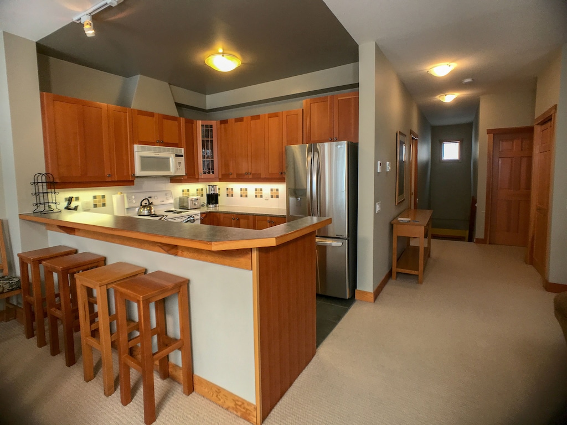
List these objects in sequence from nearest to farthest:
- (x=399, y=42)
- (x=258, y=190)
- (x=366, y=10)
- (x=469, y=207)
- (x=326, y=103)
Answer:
(x=366, y=10) < (x=399, y=42) < (x=326, y=103) < (x=258, y=190) < (x=469, y=207)

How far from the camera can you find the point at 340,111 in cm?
371

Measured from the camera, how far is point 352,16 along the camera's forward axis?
8.50ft

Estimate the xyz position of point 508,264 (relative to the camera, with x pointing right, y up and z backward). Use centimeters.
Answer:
(342, -79, -458)

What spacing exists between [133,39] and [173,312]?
2.70 metres

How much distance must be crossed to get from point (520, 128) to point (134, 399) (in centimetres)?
659

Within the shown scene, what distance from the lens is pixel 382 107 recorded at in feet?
11.2

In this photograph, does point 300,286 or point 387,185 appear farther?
point 387,185

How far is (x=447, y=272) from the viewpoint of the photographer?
14.1 ft

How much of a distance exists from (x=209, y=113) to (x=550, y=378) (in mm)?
5465

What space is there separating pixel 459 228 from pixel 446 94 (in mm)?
4673

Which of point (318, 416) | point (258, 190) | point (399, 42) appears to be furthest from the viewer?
point (258, 190)

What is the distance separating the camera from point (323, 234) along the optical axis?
3375 millimetres

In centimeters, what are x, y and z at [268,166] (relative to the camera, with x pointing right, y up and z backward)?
(-22, 67, -443)

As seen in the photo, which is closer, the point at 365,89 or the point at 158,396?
the point at 158,396

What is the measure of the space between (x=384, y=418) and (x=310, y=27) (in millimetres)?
3140

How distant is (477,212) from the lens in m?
5.77

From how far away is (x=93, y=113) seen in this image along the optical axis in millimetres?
3426

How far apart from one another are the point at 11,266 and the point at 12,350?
3.30 ft

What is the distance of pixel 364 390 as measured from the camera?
6.48 feet

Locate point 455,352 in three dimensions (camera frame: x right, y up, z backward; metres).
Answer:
(1.37, -1.11, -2.39)

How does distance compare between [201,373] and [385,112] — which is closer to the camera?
[201,373]

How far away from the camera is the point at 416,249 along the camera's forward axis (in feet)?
16.9
